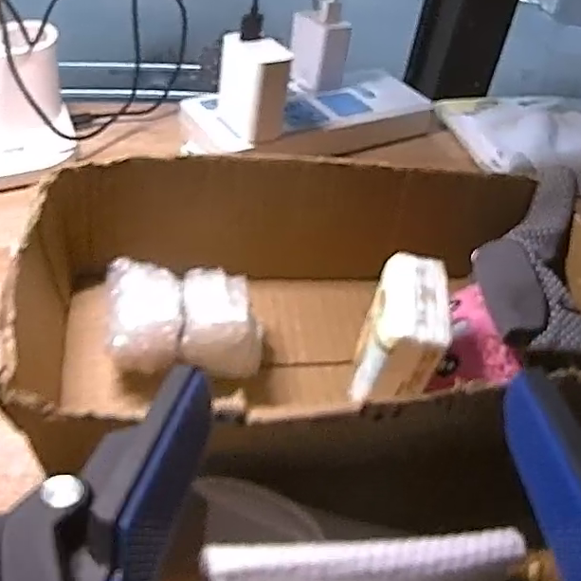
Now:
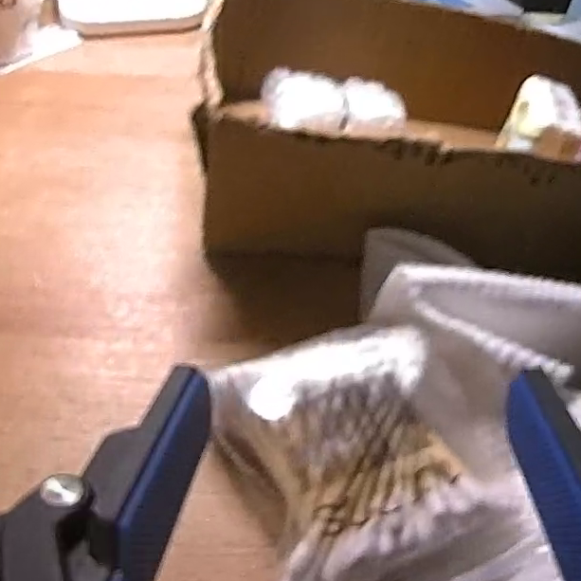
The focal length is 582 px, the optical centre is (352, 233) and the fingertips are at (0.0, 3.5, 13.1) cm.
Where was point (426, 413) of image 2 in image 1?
out of view
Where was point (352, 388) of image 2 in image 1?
out of view
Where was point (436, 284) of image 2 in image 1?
[243, 574]
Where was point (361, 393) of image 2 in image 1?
out of view
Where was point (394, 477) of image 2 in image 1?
out of view
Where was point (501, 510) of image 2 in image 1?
out of view
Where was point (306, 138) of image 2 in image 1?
[98, 419]
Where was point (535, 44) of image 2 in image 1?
[415, 186]
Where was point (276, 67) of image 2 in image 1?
[117, 258]
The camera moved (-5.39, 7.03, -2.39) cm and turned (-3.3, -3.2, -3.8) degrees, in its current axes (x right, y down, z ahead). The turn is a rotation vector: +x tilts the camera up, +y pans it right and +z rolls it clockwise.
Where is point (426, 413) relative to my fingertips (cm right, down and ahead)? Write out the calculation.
In image 1: out of view, so can't triangulate
Depth ~ 15.2 cm
Right of the camera ~ 2.0 cm
Down from the camera ~ 4.9 cm
Offset = (right, down, depth) - fingertips = (2.0, 4.9, 15.2) - (0.0, 3.5, 13.1) = (2.0, 1.4, 2.1) cm
Between the fingers? no
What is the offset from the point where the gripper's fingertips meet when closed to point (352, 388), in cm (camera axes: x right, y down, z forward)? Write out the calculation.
In image 1: out of view, so can't triangulate
Depth ~ 15.4 cm
Right of the camera = (x - centre x) * depth / focal length = (352 - 352) * 15.4 / 582 = 0.0 cm
Down from the camera = (y - centre y) * depth / focal length = (388 - 233) * 15.4 / 582 = 4.1 cm
Offset = (right, down, depth) - fingertips = (0.0, 4.1, 15.4) - (0.0, 3.5, 13.1) = (0.0, 0.6, 2.3) cm
Between the fingers? no
